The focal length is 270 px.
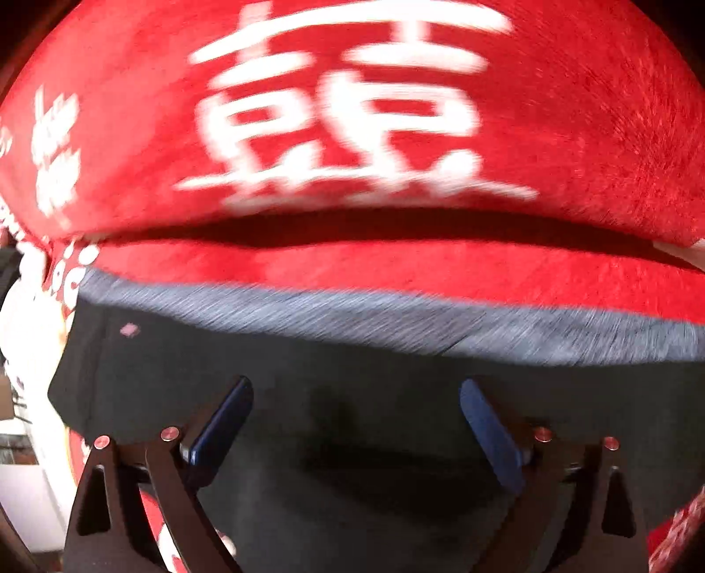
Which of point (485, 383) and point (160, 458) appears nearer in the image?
point (160, 458)

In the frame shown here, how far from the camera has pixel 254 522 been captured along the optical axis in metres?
0.093

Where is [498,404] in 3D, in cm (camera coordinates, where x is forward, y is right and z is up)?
(8.0, 5.0, -3.6)

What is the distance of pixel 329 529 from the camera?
89 millimetres

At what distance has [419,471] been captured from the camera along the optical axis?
0.329 feet

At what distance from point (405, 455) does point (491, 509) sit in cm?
5.0

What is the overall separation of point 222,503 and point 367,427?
9.2 centimetres

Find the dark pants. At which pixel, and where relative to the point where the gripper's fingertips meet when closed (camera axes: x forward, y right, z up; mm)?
[374, 441], offset (-18, 9, -30)

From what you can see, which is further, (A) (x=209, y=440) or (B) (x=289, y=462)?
(B) (x=289, y=462)

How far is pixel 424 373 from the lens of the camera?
124 millimetres

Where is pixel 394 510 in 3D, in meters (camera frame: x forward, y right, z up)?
(0.091, 0.017, -0.092)

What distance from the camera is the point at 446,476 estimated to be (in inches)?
3.80

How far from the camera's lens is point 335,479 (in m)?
0.105

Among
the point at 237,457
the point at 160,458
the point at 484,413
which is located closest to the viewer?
the point at 160,458

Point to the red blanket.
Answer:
(441, 269)

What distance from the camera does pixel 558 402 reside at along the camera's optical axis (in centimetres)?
9.7

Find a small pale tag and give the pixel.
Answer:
[130,330]

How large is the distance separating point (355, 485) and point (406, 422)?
38mm

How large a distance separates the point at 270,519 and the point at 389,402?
85 mm

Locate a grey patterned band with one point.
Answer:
(396, 322)

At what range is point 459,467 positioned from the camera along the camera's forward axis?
97 millimetres
